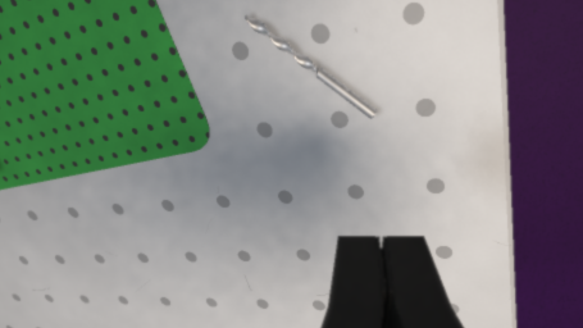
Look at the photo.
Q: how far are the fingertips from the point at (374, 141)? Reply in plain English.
About 6.9 centimetres from the point at (374, 141).
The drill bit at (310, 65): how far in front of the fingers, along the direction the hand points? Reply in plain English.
About 7.6 centimetres.
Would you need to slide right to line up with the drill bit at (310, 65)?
no
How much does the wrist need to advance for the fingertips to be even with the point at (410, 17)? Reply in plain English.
Approx. 7.4 centimetres.
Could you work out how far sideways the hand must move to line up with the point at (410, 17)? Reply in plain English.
1.4 centimetres to the right.
